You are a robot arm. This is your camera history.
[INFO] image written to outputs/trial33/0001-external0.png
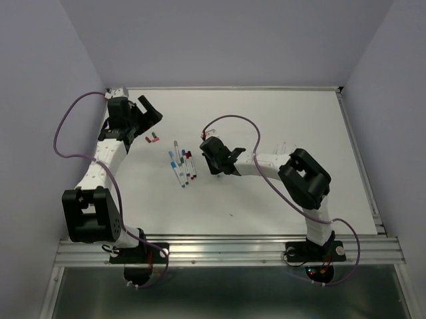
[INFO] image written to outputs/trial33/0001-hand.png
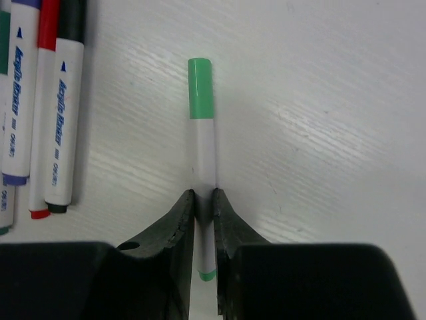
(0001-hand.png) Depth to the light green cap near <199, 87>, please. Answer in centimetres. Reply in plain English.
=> I'd say 13.6 centimetres.
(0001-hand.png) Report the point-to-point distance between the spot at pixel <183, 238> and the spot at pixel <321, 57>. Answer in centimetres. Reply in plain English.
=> I get 11.6 centimetres.
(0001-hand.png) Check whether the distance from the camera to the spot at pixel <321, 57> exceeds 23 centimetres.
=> no
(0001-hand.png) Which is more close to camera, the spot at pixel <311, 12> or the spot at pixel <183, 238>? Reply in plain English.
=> The nearer one is the spot at pixel <183, 238>.
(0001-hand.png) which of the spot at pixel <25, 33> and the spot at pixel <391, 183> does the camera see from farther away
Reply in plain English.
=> Looks like the spot at pixel <391, 183>.
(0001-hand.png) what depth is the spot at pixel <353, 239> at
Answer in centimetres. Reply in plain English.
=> Estimated at 15.8 centimetres.
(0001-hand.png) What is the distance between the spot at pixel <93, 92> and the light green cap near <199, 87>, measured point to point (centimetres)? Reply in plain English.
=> approx 5.7 centimetres
